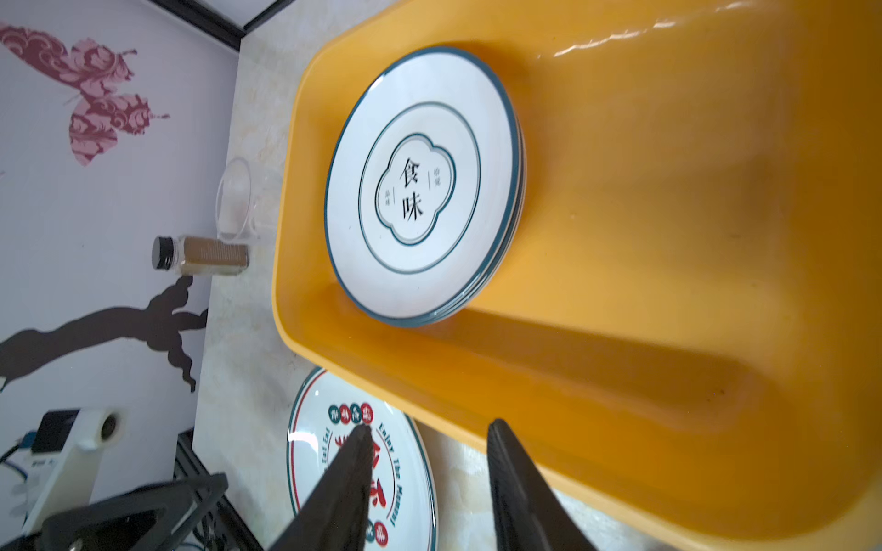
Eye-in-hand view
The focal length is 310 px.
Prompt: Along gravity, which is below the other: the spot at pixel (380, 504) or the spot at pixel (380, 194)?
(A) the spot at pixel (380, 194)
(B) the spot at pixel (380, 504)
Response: (B)

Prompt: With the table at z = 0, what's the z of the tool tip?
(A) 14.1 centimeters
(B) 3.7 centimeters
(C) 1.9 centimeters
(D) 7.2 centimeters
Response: (A)

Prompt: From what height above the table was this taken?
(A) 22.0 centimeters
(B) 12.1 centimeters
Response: (A)

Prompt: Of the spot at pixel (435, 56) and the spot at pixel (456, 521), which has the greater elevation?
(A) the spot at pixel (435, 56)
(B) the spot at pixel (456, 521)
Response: (A)

